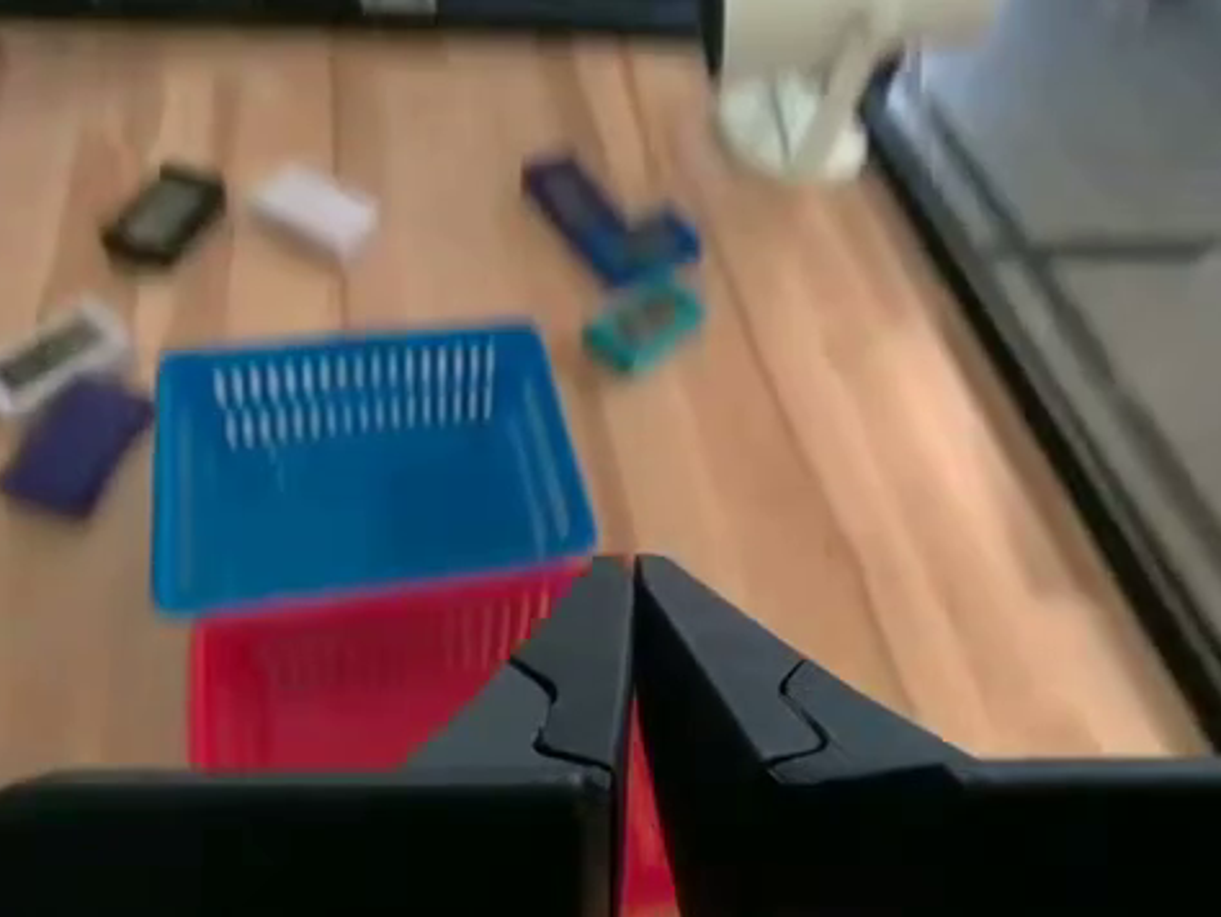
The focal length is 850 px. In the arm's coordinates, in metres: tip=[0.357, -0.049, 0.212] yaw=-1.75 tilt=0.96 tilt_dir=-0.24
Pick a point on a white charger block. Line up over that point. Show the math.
White charger block: at (328, 215)
Going straight down, the gripper lands at: (542, 879)
Offset right in the image ≈ -0.121 m
Offset up in the image ≈ 0.316 m
Image right, in the arm's axes = (cos(yaw), sin(yaw)) = (cos(-1.75), sin(-1.75)) = (-0.178, -0.984)
Image up, in the arm's axes = (-sin(yaw), cos(yaw)) = (0.984, -0.178)
Move = offset right × image right + offset up × image up = -0.121 × (-0.178, -0.984) + 0.316 × (0.984, -0.178) = (0.332, 0.063) m
Target = tip + move = (0.357, -0.049) + (0.332, 0.063) = (0.689, 0.014) m
Distance to move = √(0.332² + 0.063²) = 0.338 m
Lined up before moving (within 0.02 m)? 0.338 ≥ 0.02, so no
